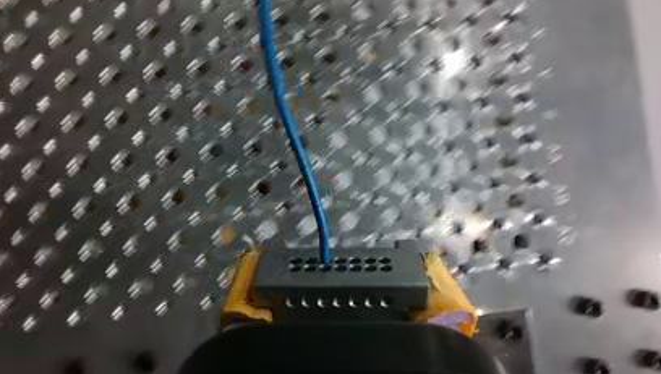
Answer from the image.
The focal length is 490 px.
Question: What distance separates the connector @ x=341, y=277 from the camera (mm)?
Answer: about 119 mm

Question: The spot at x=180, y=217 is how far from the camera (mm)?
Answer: about 226 mm

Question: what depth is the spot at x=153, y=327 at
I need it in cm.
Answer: about 22.3 cm

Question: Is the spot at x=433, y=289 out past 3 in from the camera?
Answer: yes

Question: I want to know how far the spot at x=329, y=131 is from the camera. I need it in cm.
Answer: about 23.2 cm

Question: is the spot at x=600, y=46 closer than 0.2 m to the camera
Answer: no

